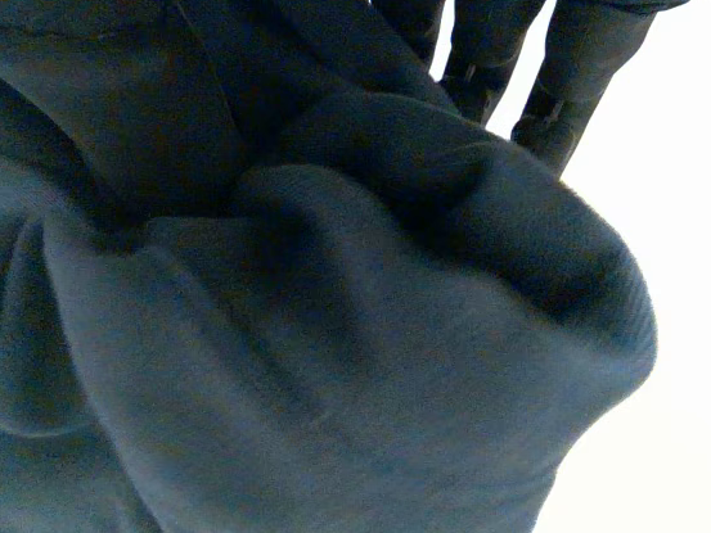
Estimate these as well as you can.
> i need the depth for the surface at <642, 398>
19.9 inches.
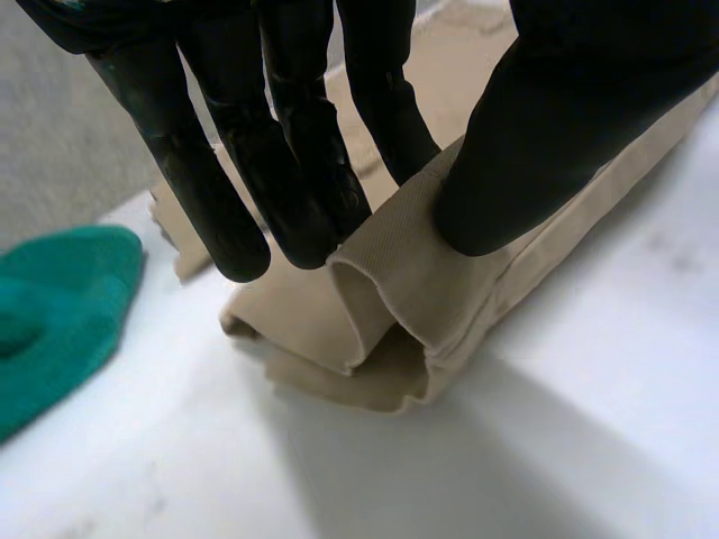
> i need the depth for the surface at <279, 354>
8.7 inches.
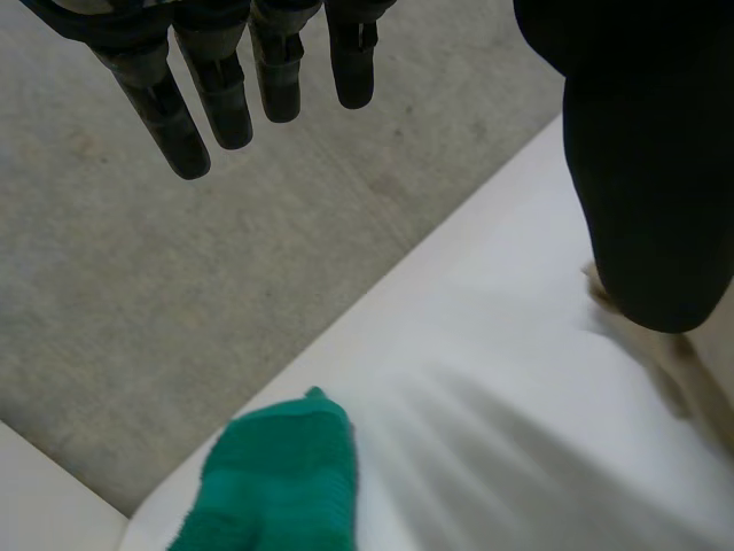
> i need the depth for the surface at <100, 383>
24.1 inches.
